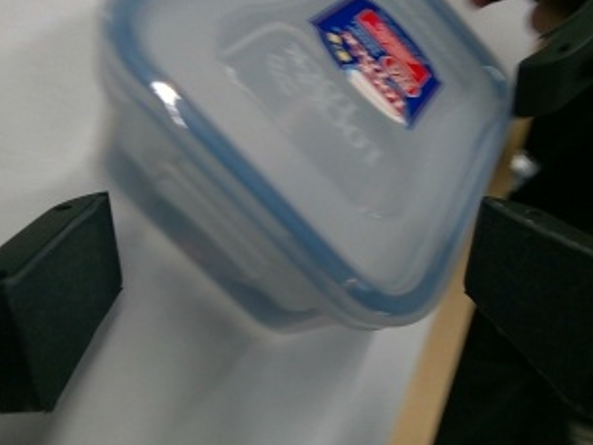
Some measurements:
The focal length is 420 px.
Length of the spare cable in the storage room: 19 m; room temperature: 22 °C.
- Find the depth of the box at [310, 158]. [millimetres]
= 88
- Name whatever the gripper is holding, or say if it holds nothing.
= It doesn't appear to be holding anything.
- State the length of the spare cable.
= 19 m
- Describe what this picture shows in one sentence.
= A clear plastic container with a blue-edged lid and a red and blue label sits on a white surface, with dark gripper fingers at the sides of the view.
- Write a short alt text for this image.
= Lidded plastic container near gripper fingers
